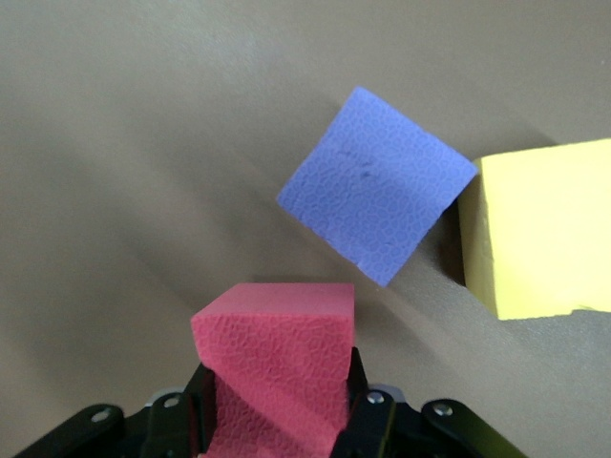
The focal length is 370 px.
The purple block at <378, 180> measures 5.5 cm across.
